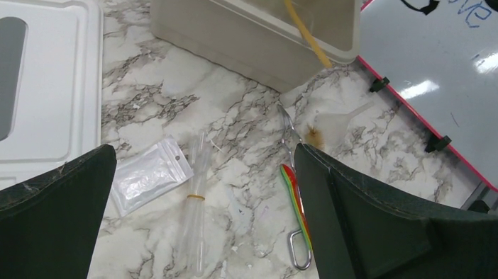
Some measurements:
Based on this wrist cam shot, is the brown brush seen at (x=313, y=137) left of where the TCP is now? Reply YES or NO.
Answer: NO
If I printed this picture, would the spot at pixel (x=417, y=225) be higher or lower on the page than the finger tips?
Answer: lower
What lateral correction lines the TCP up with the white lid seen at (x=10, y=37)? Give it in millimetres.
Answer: left 254 mm
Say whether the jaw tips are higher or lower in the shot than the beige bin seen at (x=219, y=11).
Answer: lower
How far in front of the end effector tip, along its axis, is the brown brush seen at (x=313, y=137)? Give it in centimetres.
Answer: 19.5 cm
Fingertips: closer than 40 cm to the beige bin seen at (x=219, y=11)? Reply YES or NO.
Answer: YES
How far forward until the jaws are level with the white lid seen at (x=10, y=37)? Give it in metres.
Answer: 0.237 m
